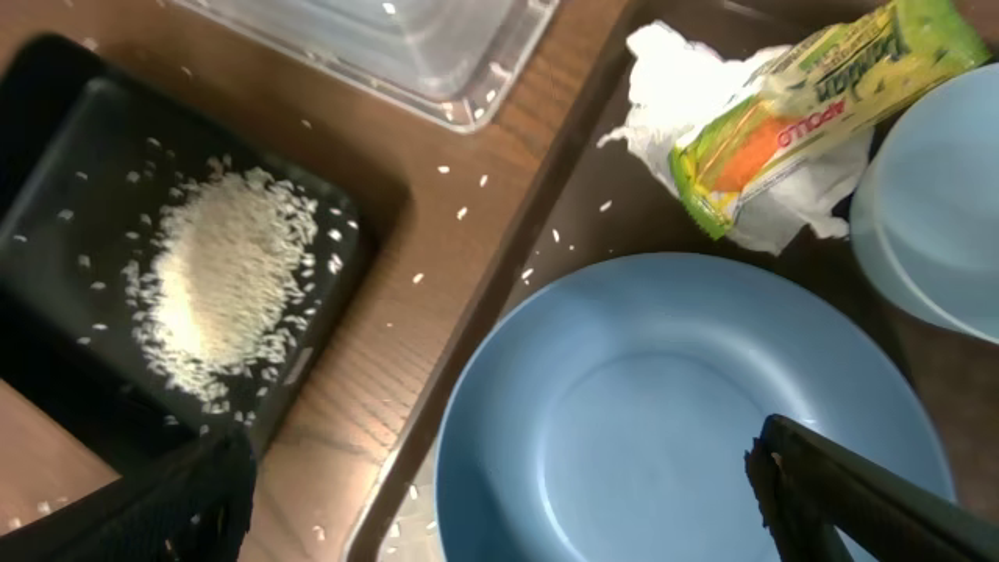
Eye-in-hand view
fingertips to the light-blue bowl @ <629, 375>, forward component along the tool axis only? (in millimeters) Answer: 143
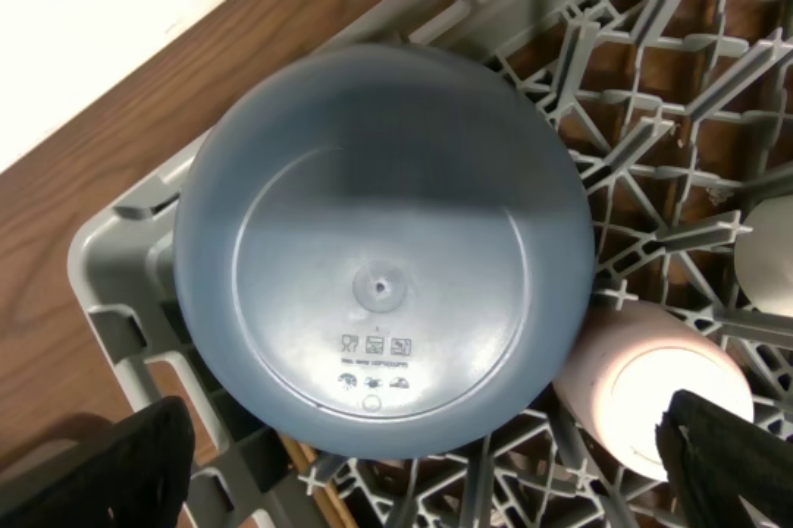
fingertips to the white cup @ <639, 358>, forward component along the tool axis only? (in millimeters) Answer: 76
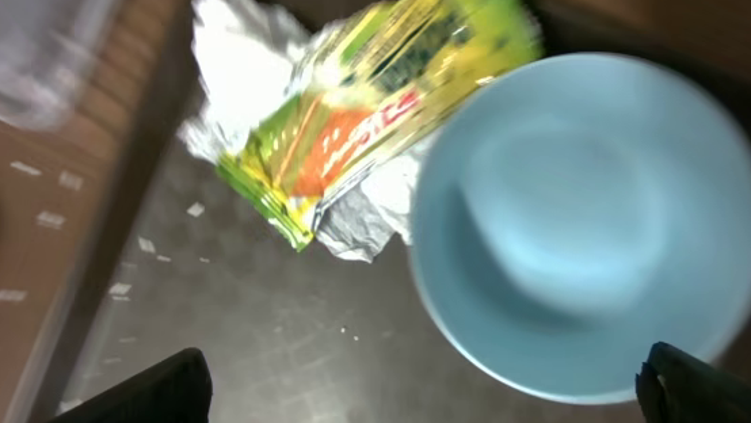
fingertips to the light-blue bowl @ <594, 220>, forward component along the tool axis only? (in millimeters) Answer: 107
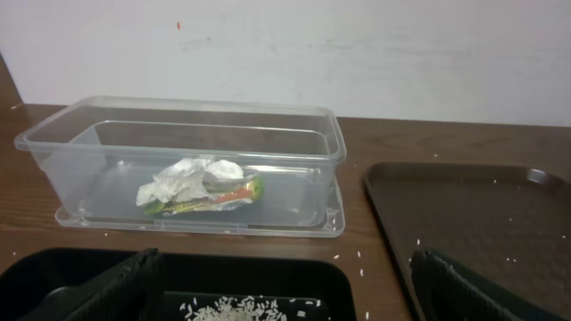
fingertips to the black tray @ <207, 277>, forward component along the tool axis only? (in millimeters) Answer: 111
